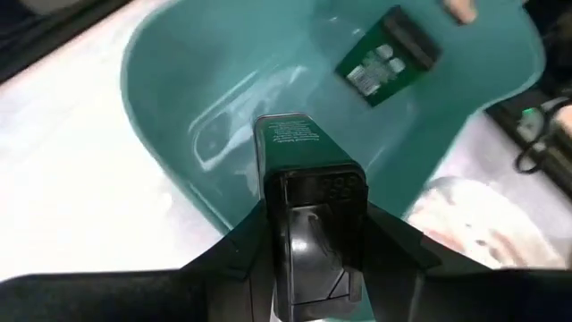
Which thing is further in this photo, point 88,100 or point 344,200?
point 88,100

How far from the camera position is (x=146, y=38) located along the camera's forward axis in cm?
16.4

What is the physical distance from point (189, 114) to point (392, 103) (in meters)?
0.21

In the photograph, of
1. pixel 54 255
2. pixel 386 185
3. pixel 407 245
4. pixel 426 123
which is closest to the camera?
pixel 407 245

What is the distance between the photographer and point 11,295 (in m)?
0.04

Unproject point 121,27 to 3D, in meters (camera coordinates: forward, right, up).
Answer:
(0.248, -0.147, 0.116)

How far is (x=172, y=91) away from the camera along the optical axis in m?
0.21

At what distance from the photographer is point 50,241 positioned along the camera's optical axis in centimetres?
19.9

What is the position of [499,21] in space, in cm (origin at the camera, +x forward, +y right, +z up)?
(24.5, 17.8, 11.9)

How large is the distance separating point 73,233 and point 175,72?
5.33 inches

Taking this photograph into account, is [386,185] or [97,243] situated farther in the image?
[386,185]

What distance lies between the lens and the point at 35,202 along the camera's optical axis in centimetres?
20.1

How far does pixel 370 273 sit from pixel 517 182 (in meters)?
0.39

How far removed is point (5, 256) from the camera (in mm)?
190

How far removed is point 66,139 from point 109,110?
3.7 cm

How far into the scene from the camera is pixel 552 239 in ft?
1.21

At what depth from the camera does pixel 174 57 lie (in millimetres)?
194

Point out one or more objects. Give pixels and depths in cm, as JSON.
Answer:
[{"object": "teal bin", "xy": [224, 99], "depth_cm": 26.2}, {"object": "black spice block", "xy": [306, 165], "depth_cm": 8.4}]
